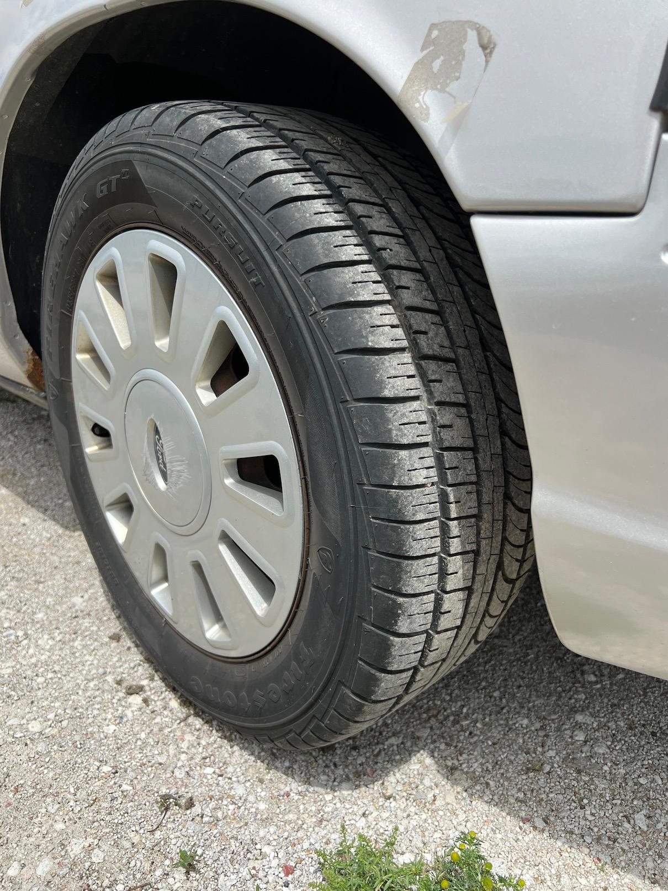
Query: How long is the silver hubcap @ [186, 444] at its longest point?
[1] 36 inches
[2] 169 inches
[3] 17 inches
[4] 78 inches
Result: [3]
Query: need distance the black tire @ [345, 388] to the ford logo emblem @ [159, 453]
[1] 11 inches
[2] 7 inches
Result: [1]
Query: From the camera's point of view, which is nearer: the black tire @ [345, 388] or the center cap @ [167, 452]?
[1] the black tire
[2] the center cap
Result: [1]
Query: Give an estimate of the overall length of the center cap @ [167, 452].
[1] 7 inches
[2] 12 inches
[3] 3 inches
Result: [1]
